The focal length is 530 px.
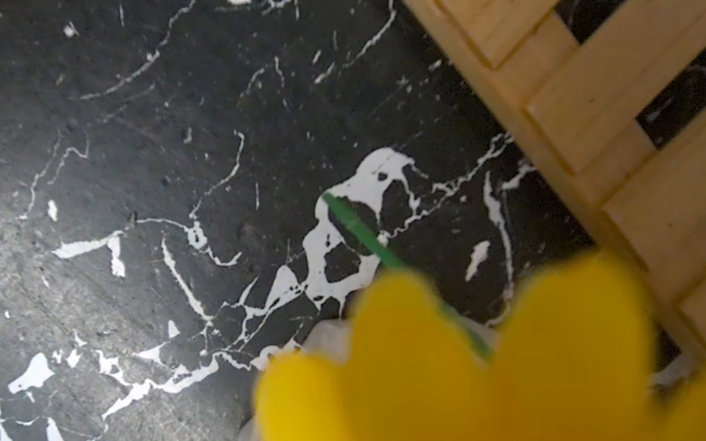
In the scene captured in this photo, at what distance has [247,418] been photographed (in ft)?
0.472

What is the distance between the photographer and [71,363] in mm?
134

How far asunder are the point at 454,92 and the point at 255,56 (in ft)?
0.171

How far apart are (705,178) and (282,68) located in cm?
10.3

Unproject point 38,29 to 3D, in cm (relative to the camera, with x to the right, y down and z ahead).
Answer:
(-7.9, -4.4, 12.9)

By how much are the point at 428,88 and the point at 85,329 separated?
110 millimetres

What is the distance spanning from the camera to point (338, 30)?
0.143m

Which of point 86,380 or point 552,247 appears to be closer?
point 86,380

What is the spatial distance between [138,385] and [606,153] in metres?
0.132

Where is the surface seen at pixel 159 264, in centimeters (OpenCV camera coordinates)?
(-5.3, 1.1, 13.7)

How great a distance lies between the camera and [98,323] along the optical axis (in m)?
0.135

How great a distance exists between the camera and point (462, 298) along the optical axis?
0.504ft

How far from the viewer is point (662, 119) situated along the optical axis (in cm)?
16.0

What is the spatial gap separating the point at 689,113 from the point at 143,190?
0.480 feet

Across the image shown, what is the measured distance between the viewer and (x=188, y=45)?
0.447 ft

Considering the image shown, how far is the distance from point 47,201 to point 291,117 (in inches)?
2.67

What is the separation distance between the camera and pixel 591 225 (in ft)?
0.475

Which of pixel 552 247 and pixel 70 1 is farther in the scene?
pixel 552 247

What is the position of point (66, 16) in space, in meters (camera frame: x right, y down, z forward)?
(-0.072, -0.047, 0.130)

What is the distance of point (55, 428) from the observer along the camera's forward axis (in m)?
0.134
